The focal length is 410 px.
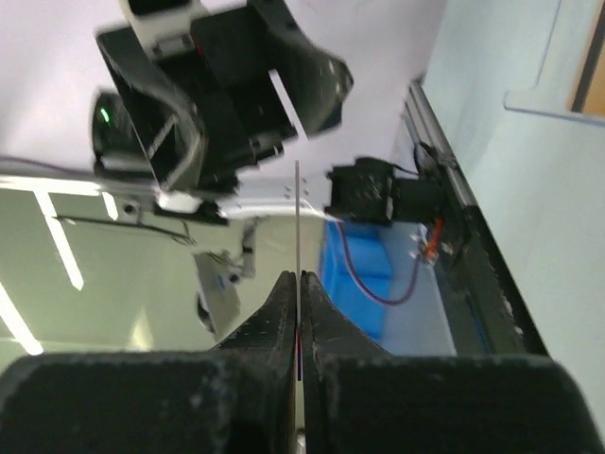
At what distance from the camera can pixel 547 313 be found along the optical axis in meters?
0.324

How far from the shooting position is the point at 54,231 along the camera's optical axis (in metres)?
1.323

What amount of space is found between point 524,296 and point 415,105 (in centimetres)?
46.9

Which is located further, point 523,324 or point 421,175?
point 421,175

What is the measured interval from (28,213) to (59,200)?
1.349 ft

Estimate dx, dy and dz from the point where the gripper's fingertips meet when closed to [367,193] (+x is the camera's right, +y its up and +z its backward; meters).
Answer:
(0.083, 0.060, -0.369)

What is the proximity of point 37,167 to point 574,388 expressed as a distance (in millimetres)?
1094

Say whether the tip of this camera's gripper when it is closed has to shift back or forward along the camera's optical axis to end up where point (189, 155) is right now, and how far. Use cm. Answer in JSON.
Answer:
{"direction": "forward", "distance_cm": 4.4}

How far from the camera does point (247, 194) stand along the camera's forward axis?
0.594 m

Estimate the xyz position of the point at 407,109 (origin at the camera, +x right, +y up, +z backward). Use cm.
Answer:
(20.1, 22.5, -77.8)

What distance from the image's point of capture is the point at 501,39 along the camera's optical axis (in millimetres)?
436

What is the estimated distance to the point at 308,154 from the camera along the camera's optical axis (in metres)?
0.884

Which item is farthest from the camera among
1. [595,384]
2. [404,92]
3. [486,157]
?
[404,92]

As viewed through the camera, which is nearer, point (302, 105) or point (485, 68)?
point (302, 105)

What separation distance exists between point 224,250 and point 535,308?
2.707 ft

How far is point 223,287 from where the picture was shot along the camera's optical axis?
1.040 metres

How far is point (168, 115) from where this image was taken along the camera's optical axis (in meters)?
0.229

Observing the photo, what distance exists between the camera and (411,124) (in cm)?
74.3

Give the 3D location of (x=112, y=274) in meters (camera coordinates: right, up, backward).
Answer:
(-0.687, -0.172, -1.457)

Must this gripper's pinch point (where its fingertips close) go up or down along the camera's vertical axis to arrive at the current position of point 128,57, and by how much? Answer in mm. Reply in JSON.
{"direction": "up", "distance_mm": 113}

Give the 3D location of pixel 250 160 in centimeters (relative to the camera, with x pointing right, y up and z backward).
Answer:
(-3.3, 4.2, -25.6)

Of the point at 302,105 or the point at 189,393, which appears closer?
the point at 189,393

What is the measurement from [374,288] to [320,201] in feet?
1.002

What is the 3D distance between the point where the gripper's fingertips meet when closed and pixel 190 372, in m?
0.116

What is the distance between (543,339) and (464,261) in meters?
0.155

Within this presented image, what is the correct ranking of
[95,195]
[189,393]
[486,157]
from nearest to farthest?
[189,393], [486,157], [95,195]

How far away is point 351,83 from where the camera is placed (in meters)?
0.194
